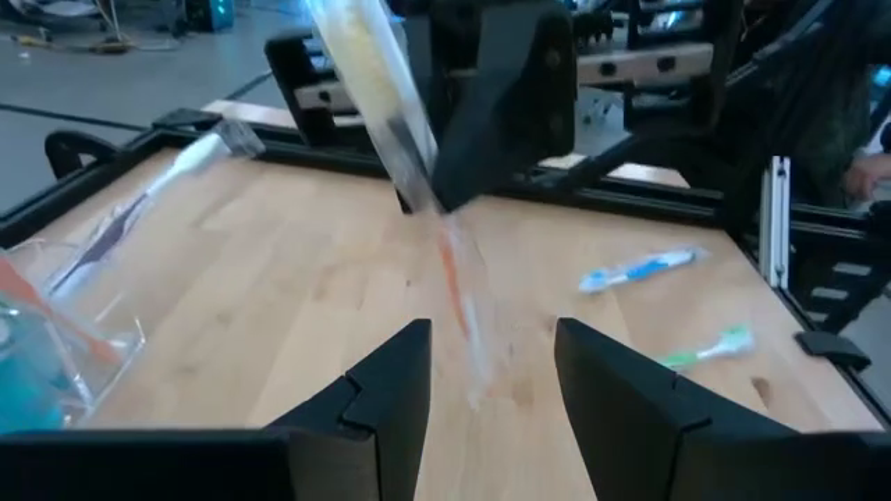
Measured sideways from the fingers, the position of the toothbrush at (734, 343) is 24.3 centimetres right.
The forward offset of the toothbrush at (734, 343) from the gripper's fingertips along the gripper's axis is 25.2 centimetres.
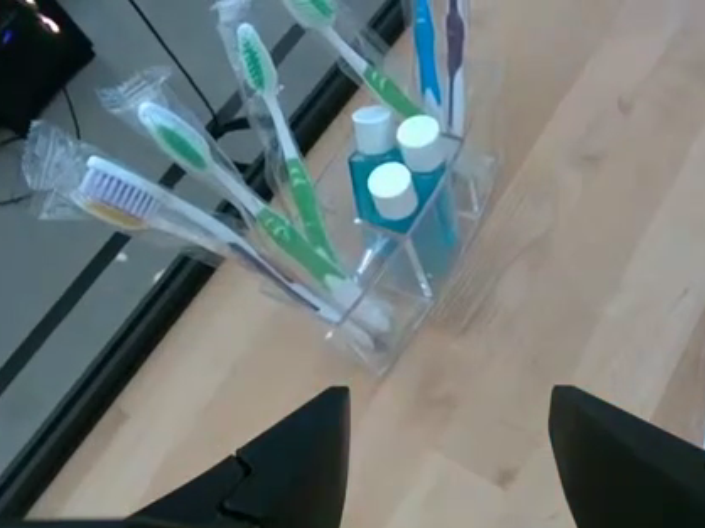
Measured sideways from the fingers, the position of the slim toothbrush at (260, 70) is 7.5 centimetres left.
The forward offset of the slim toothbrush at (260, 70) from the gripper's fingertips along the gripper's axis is 18.3 centimetres.
